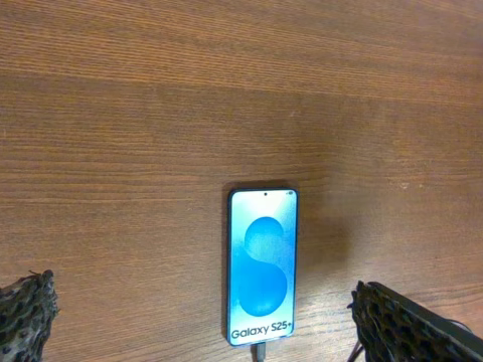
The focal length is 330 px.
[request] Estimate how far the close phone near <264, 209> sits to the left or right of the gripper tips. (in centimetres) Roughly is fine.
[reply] right by 5 cm
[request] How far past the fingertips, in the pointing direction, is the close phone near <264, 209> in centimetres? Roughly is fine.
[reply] 21 cm
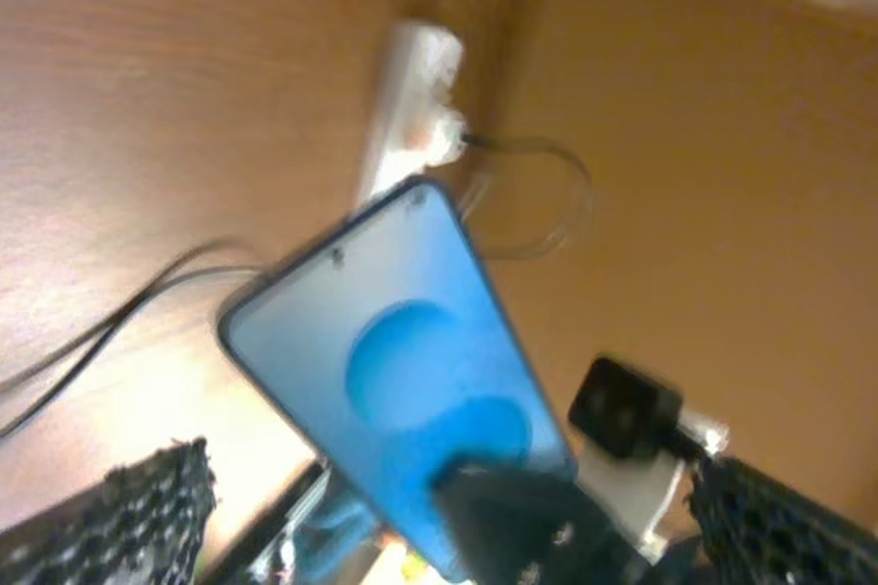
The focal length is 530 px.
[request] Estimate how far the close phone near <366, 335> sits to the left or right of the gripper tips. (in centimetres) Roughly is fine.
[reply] left by 3 cm
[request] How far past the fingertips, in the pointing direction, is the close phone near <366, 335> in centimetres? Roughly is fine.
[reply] 6 cm
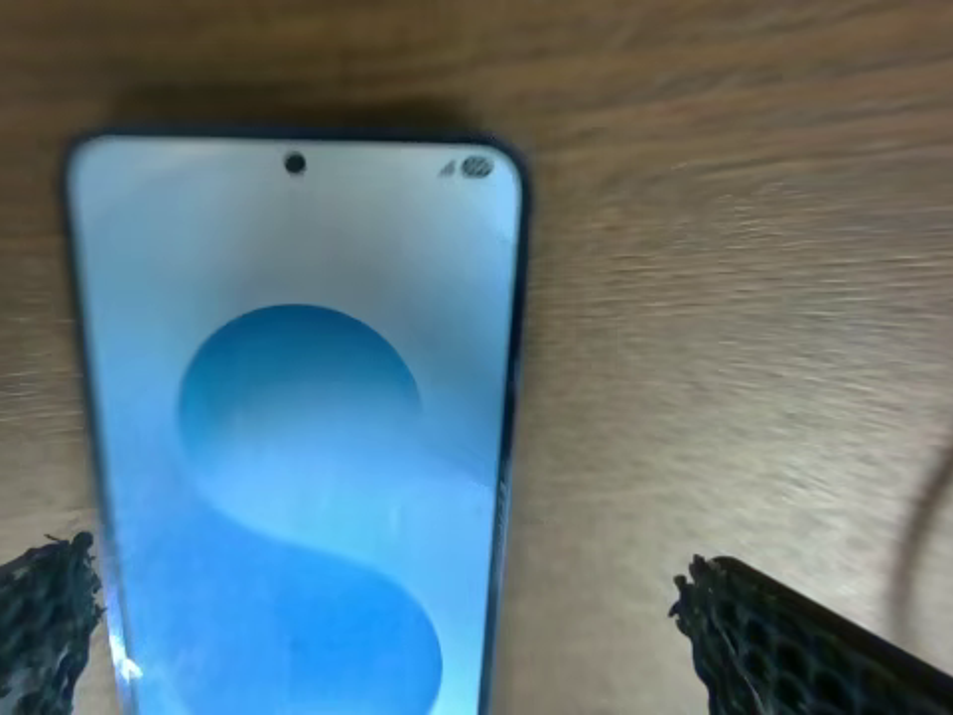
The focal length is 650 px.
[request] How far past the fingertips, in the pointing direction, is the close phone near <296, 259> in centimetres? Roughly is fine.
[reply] 4 cm
